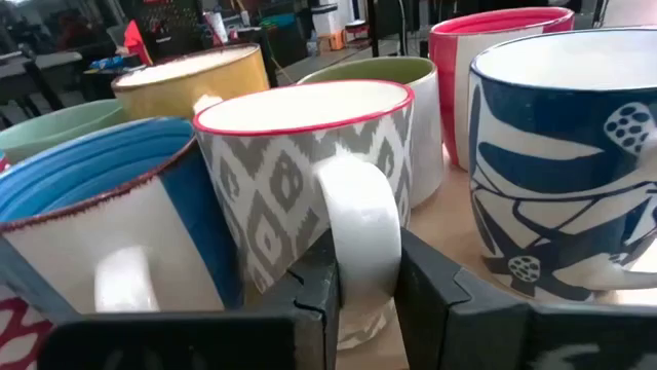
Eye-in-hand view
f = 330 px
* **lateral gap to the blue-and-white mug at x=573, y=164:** 2.6 inches to the right
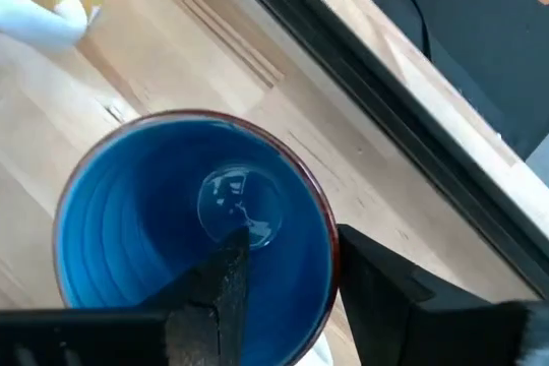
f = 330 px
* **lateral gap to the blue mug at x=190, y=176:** 1.7 inches to the left
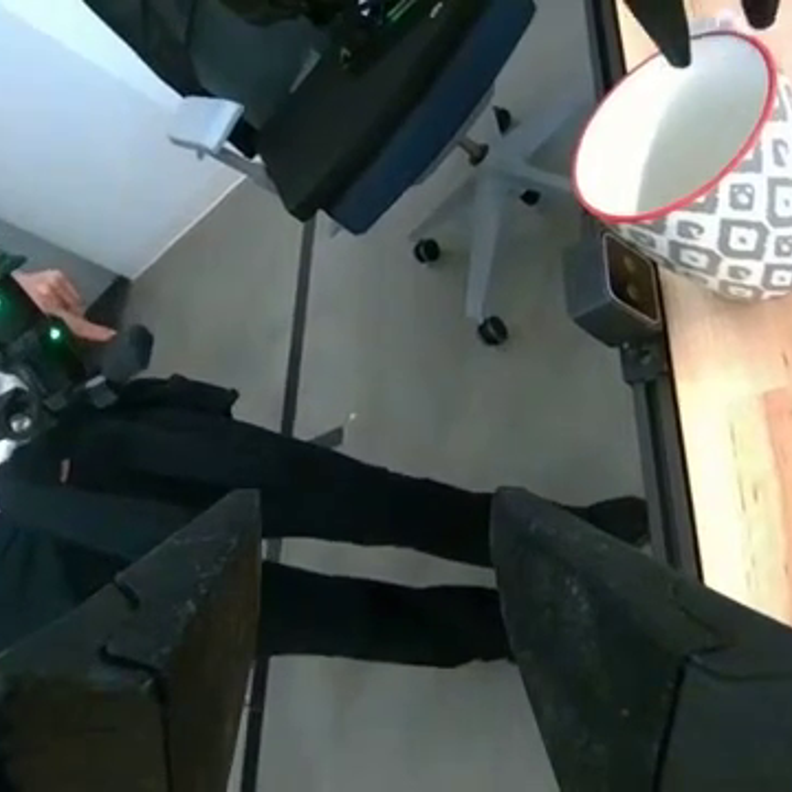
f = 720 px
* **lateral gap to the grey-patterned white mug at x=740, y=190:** 6.0 inches to the right
